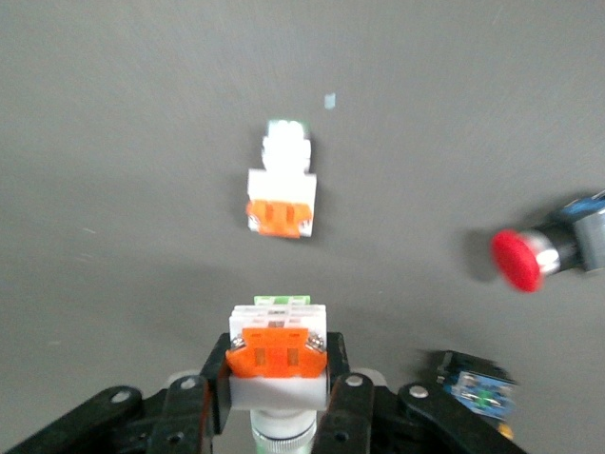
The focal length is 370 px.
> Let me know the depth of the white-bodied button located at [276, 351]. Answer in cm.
~13.7 cm
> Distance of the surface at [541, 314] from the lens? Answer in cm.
~23.7 cm
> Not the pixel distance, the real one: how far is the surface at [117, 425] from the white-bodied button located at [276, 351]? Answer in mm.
~56 mm
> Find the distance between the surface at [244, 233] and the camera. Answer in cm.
~23.8 cm
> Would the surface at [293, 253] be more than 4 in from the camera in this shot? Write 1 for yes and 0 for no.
1
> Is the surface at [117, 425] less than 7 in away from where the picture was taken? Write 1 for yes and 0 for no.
1
